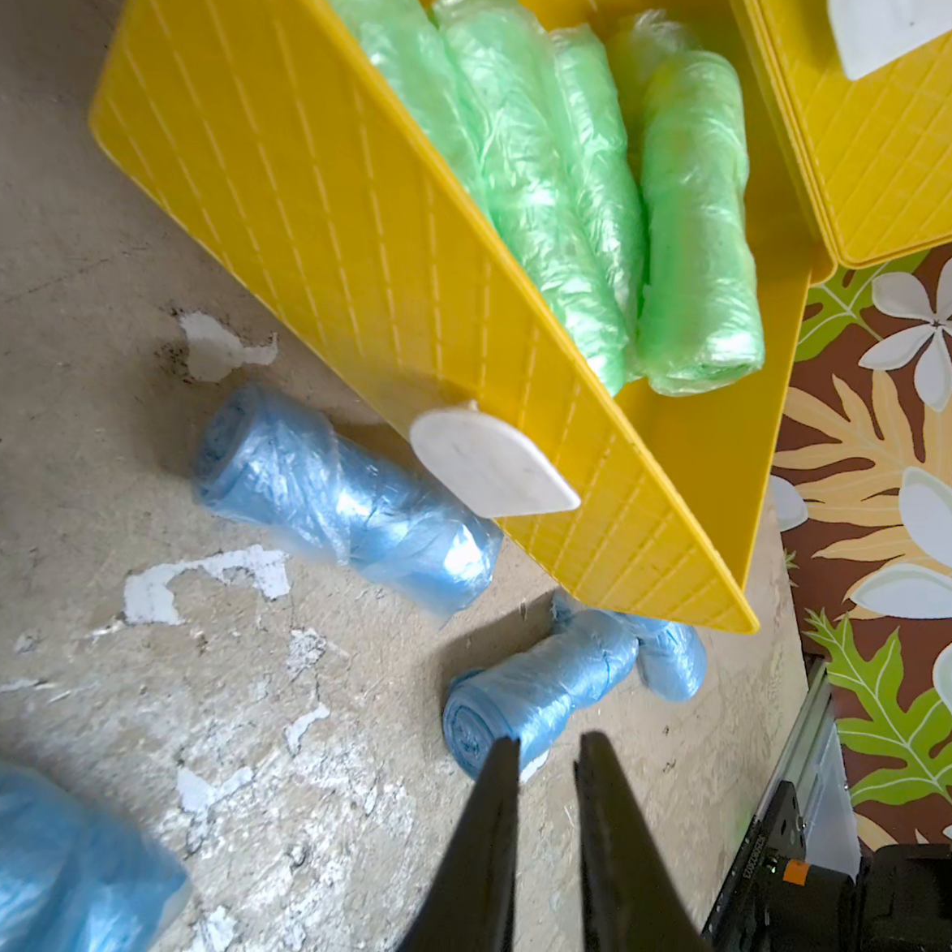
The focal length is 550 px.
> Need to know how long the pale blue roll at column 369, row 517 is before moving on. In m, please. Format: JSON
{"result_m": 0.104}
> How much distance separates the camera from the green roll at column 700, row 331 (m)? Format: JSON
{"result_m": 0.160}
